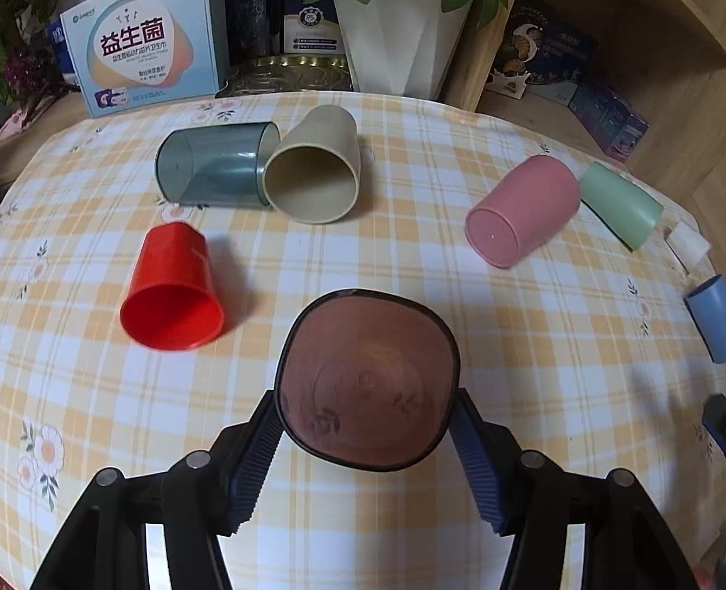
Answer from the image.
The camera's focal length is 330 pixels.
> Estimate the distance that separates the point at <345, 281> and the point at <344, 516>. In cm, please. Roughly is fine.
16
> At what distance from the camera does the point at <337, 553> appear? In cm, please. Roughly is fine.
15
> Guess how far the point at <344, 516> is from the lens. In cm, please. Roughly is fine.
16
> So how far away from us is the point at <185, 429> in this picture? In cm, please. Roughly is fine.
17
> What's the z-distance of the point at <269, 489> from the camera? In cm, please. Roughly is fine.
16
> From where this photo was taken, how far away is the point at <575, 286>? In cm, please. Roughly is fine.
27
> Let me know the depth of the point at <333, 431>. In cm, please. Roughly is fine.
9
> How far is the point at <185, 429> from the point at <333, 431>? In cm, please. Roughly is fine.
14
